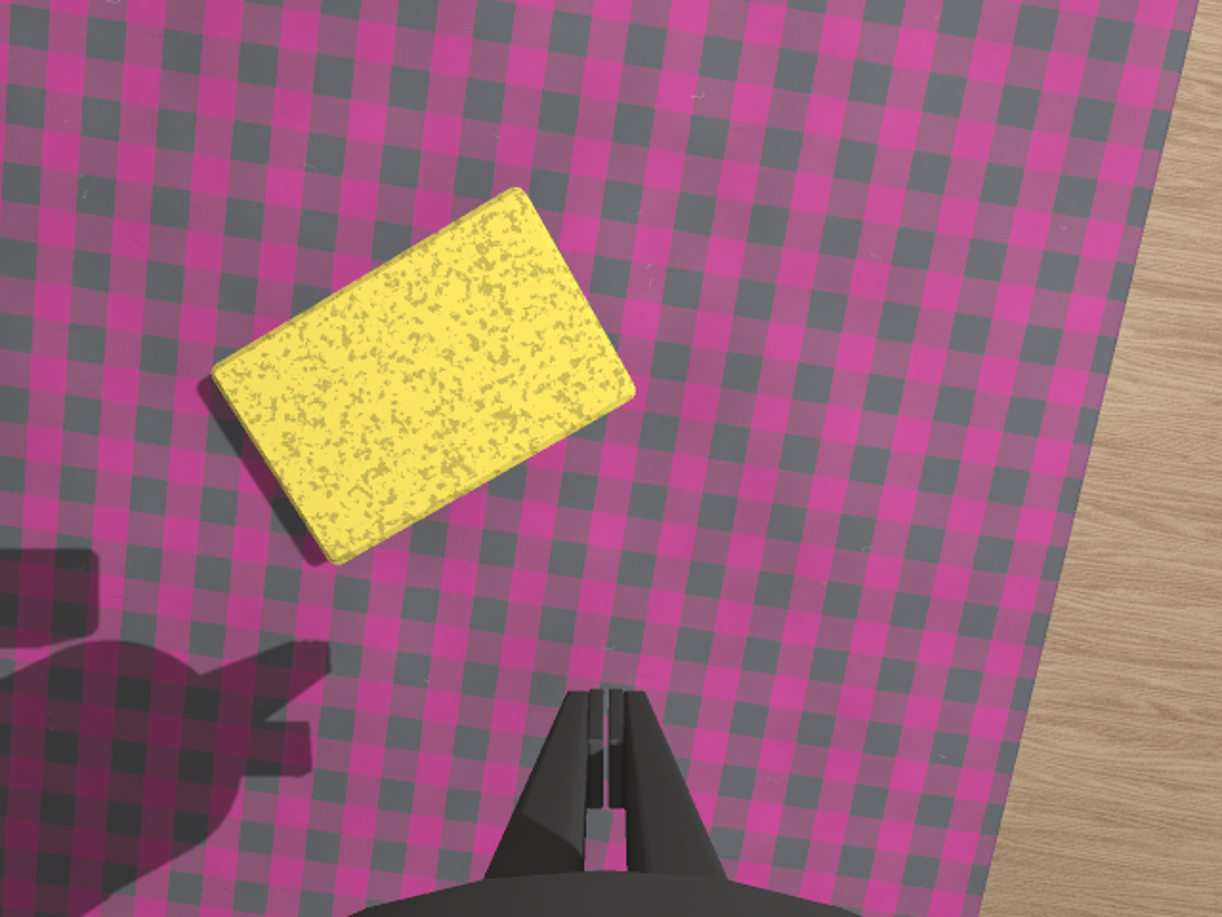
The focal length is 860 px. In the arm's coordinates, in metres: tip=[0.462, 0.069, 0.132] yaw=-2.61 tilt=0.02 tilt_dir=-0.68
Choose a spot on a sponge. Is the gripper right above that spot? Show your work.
Sponge: at (424, 377)
Spot straight below the gripper: (609, 511)
Gap right in the image ≈ -0.053 m
Gap up in the image ≈ 0.045 m
Image right, in the arm's axes = (cos(yaw), sin(yaw)) = (cos(-2.61), sin(-2.61)) = (-0.862, -0.507)
Image up, in the arm's axes = (-sin(yaw), cos(yaw)) = (0.507, -0.862)
Move = gap right × image right + gap up × image up = -0.053 × (-0.862, -0.507) + 0.045 × (0.507, -0.862) = (0.069, -0.012) m
New position = tip + move = (0.462, 0.069) + (0.069, -0.012) = (0.531, 0.057) m
Distance to move = √(0.069² + (-0.012)²) = 0.070 m
Lined up (within 0.02 m)? 0.070 ≥ 0.02, so no
